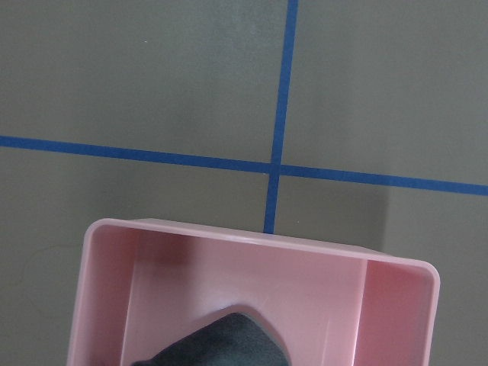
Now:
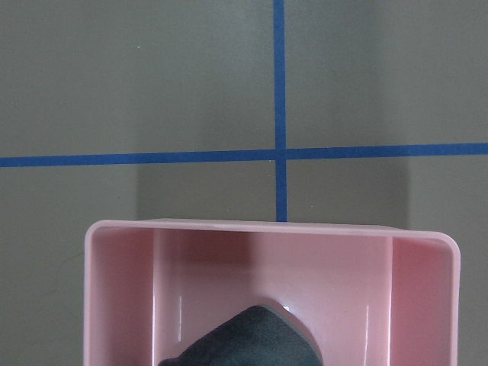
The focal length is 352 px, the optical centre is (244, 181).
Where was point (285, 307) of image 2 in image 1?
[263, 316]
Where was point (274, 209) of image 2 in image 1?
[262, 220]
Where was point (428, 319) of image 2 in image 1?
[401, 337]
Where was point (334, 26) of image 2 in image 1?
[338, 56]
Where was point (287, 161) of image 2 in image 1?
[280, 176]
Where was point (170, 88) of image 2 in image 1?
[173, 88]
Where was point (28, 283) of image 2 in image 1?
out of view
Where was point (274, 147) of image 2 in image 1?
[269, 161]
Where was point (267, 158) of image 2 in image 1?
[261, 171]
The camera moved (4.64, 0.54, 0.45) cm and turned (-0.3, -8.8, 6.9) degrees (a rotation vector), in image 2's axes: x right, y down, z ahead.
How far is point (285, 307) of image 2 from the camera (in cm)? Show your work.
Same point in image 1: (263, 316)
Lens distortion: small
Without the rotation = (263, 316) rotated by (0.3, 8.8, -6.9) degrees = (334, 310)
Parallax in x = 334 - 285 = 49 px
Pixels from centre = 334 - 244 = 90 px
Depth = (focal length * move right - pixels from centre * move ahead) / parallax = (352 * 4.64 - 90 * 0.45) / 49 = (1633.28 - 40.5) / 49 = 1592.78 / 49 = 32.5 cm
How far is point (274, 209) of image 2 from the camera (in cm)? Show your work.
Same point in image 1: (262, 220)
Lens distortion: small
Without the rotation = (262, 220) rotated by (0.3, 8.8, -6.9) degrees = (322, 213)
Parallax in x = 322 - 274 = 48 px
Pixels from centre = 322 - 244 = 78 px
Depth = (focal length * move right - pixels from centre * move ahead) / parallax = (352 * 4.64 - 78 * 0.45) / 48 = (1633.28 - 35.1) / 48 = 1598.18 / 48 = 33.3 cm
